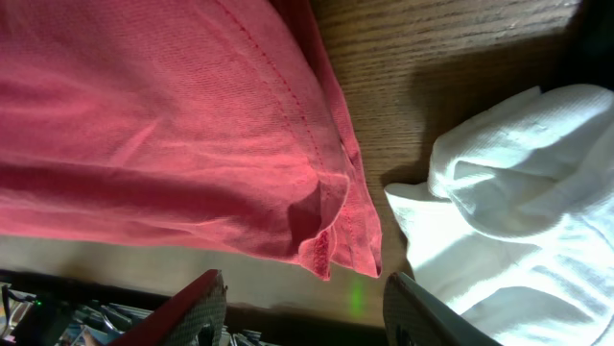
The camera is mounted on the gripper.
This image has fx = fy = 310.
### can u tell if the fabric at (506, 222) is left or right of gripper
right

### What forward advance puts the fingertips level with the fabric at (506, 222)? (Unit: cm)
0.8

